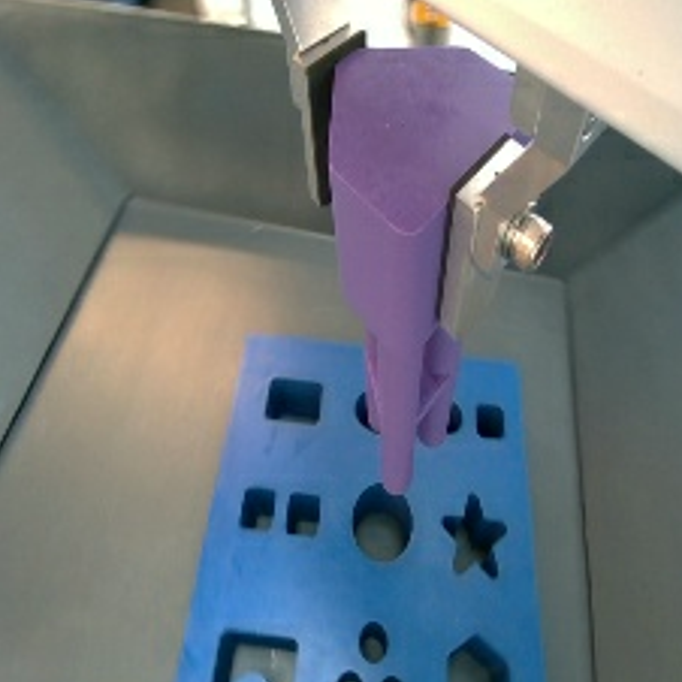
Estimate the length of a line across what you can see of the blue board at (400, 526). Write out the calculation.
Real span ≈ 22.5 cm
Edges: (209, 526), (529, 526)
Apparent span = 529 - 209 = 320 px
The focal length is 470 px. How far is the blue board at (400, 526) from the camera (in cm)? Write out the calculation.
Depth = focal length · real span / apparent span = 470 · 22.5 / 320 = 33.0 cm
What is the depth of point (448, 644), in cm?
30.1
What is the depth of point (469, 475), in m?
0.350
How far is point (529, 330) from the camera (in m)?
0.470
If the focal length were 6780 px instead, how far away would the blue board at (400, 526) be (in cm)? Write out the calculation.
Depth = focal length · real span / apparent span = 6780 · 22.5 / 320 = 476.7 cm
